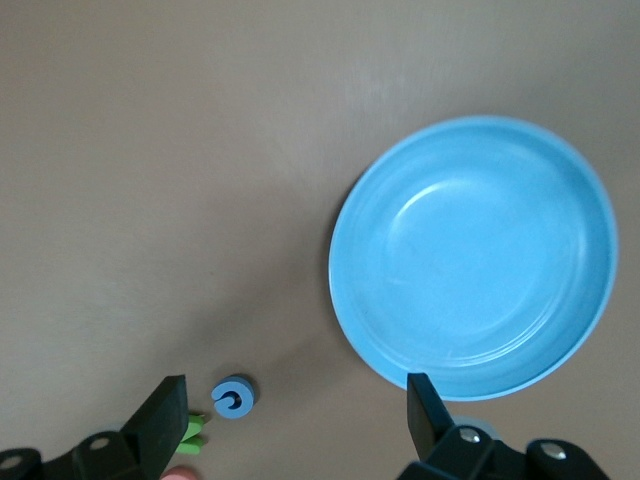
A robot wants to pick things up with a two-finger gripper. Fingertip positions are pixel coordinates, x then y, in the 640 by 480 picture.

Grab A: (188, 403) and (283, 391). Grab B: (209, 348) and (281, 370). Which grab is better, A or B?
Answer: A

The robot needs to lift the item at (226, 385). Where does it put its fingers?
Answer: [[200, 382], [267, 405]]

